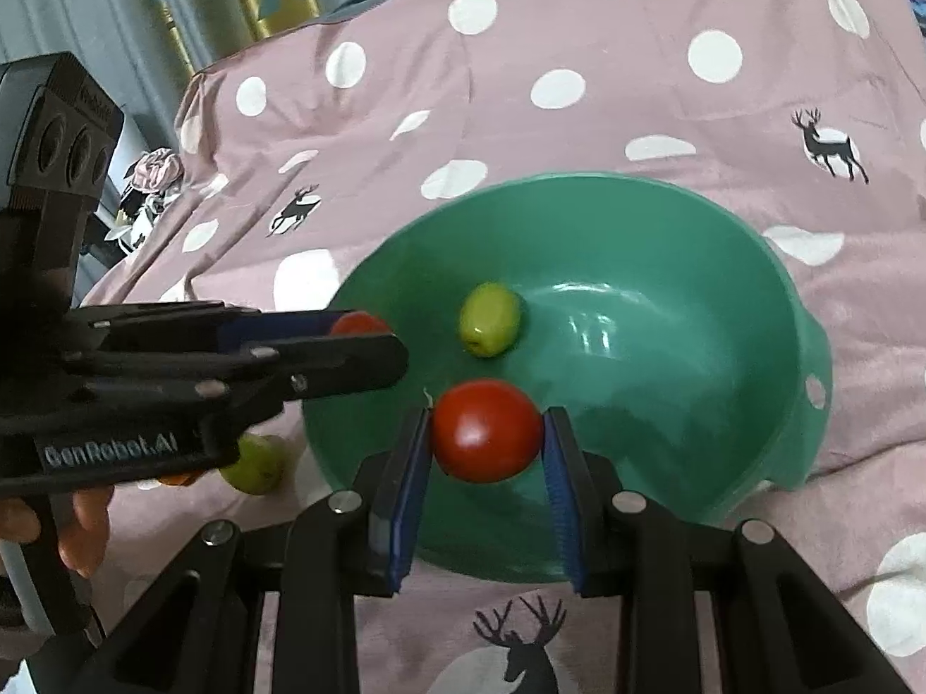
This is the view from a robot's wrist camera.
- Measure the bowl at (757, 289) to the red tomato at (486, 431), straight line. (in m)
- Looks like 0.135 meters.
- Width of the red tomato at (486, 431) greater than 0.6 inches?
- yes
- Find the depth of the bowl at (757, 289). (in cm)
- The camera is 16.3 centimeters from the bowl at (757, 289).
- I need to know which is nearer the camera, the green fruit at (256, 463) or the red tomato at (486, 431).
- Pretty sure it's the red tomato.
